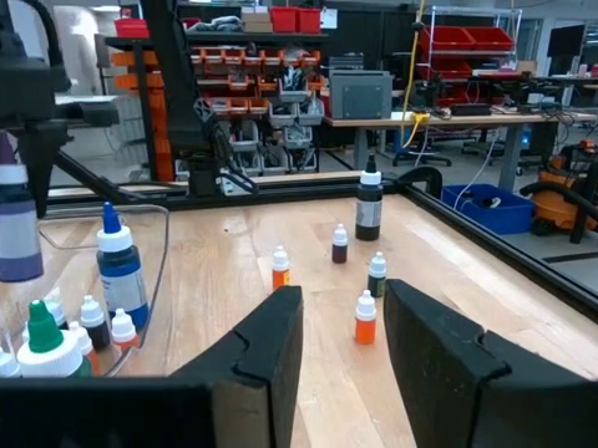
How much should the hand move up or down, in its own frame, to line up with the tiny orange food coloring bottle at (365, 310)? Use meters. Digits only. Positive means down. 0.137
Is the tiny orange food coloring bottle at (365, 310) still farther away than 0.4 m along the line the tool tip is pointing? Return a boolean. false
The tiny orange food coloring bottle at (365, 310), left or right of the fingertips, and how much? Use meters. Digits only. Count right as positive. 0.042
What's the fingertip-to-target distance if the target is the small food coloring bottle at (282, 260)? Use meters. Digits only. 0.331
